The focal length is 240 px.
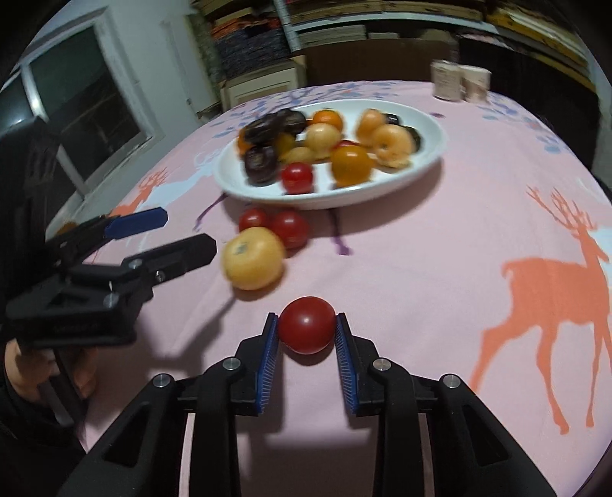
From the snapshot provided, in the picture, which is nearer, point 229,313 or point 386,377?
point 386,377

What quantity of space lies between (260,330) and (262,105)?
0.59 m

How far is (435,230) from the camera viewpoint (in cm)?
15.7

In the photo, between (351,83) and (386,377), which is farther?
(351,83)

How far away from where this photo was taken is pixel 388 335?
12.1 centimetres

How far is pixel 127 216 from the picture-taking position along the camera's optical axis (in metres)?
0.15

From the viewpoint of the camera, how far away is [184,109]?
1156 millimetres

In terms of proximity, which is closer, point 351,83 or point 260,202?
point 260,202

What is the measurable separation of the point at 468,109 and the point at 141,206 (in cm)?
61.4

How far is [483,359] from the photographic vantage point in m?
0.09

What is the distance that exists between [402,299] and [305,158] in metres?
0.16

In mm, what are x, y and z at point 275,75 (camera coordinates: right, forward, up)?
(-196, 1091, 1126)

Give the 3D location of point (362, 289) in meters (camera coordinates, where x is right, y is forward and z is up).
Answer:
(0.034, 0.144, -0.018)

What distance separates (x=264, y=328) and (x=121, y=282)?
0.223 feet

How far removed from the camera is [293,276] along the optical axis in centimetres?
16.3

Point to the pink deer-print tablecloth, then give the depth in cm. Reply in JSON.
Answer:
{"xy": [439, 275], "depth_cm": 13.5}

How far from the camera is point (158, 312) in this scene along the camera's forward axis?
0.561 ft

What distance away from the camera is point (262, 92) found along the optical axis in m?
1.19
